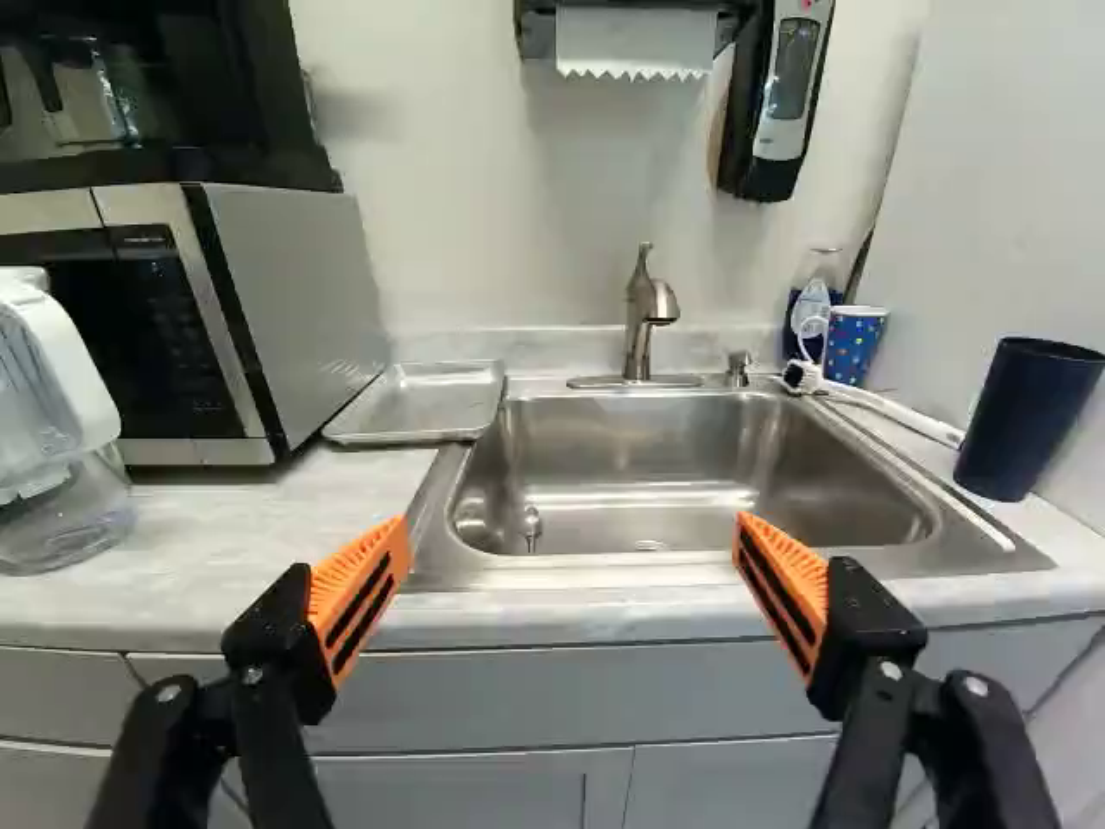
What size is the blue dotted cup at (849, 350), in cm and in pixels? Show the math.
True span ≈ 13.2 cm
Endpoints: (842, 383), (861, 305)
Span in pixels = √((861 - 842)² + (383 - 305)²) = 80 px
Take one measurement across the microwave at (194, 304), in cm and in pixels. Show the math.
True span ≈ 30.3 cm
Endpoints: (194, 183), (194, 465)
Span in pixels = 465 - 183 = 282 px
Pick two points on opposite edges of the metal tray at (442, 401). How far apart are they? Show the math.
True span ≈ 23.7 cm
Endpoints: (348, 405), (498, 400)
Span in pixels = √((498 - 348)² + (405 - 400)²) = 150 px
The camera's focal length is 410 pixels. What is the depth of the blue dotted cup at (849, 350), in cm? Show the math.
Distance = focal length · true span / span in pixels = 410 · 13.2 / 80 = 67.7 cm
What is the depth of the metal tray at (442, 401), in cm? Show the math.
Distance = focal length · true span / span in pixels = 410 · 23.7 / 150 = 64.8 cm
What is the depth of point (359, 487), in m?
0.495
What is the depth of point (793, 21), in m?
0.569
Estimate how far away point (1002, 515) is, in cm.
43.4
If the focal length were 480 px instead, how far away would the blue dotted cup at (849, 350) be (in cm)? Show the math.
Distance = focal length · true span / span in pixels = 480 · 13.2 / 80 = 79.2 cm
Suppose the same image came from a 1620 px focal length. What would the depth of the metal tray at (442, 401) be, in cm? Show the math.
Distance = focal length · true span / span in pixels = 1620 · 23.7 / 150 = 256.0 cm
